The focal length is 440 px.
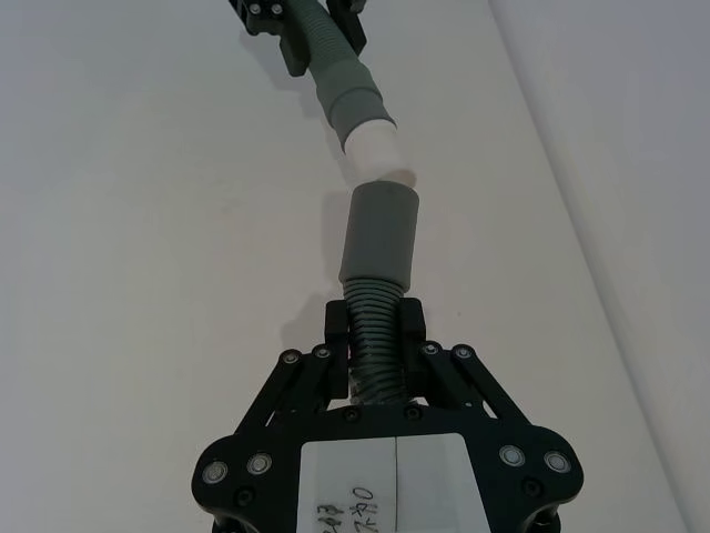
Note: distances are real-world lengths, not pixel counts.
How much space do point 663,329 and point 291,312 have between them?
0.858 feet

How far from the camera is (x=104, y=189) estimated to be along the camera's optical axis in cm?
24.4

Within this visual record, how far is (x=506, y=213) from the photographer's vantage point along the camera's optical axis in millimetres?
314

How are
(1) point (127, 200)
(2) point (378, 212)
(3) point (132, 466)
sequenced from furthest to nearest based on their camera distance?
1. (1) point (127, 200)
2. (3) point (132, 466)
3. (2) point (378, 212)

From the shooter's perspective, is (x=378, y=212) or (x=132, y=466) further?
(x=132, y=466)

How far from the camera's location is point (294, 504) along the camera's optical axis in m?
0.09

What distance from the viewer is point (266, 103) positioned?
0.29 m

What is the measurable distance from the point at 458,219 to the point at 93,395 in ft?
0.78

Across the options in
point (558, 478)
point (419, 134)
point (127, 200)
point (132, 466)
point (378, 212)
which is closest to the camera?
point (558, 478)

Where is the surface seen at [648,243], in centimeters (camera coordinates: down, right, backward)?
(-1.7, 21.3, -31.7)

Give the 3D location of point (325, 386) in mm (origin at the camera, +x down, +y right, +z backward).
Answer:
(40, -10, -145)

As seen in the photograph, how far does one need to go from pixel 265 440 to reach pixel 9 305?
0.18 metres

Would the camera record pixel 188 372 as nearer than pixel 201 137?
Yes

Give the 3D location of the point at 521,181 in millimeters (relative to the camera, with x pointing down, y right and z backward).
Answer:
(-64, 124, -328)

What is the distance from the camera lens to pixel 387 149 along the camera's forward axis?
0.614 feet

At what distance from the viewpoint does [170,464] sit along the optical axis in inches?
8.22

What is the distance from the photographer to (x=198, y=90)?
27.9cm

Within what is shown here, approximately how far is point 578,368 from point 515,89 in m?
0.23

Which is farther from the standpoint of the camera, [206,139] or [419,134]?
[419,134]

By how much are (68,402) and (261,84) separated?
8.64 inches

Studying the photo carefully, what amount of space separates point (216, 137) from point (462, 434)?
0.23 metres

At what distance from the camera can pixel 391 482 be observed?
0.10 metres

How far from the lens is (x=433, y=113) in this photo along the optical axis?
32.5cm
